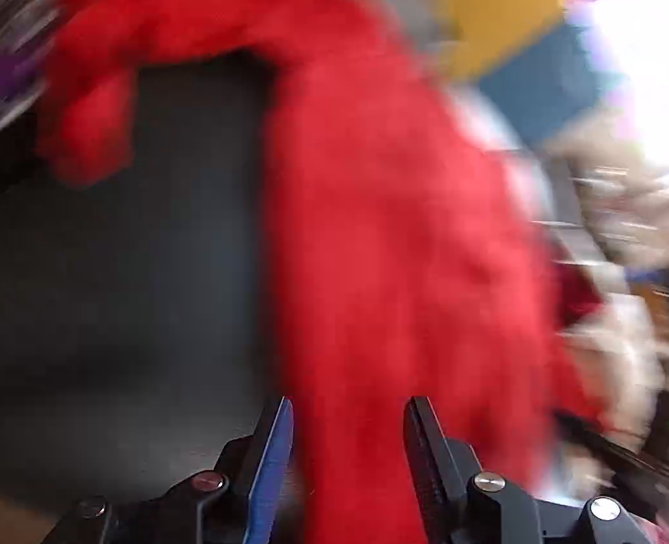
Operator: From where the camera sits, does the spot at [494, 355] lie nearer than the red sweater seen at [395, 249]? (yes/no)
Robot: No.
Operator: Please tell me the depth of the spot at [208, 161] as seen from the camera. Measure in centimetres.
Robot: 23.1 centimetres.
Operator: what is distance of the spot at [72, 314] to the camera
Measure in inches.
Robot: 6.1 inches.
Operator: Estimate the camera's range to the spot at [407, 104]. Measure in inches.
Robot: 15.4 inches.
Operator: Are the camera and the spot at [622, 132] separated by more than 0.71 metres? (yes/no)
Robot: Yes.
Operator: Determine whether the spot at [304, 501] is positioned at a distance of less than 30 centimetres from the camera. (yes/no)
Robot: Yes.
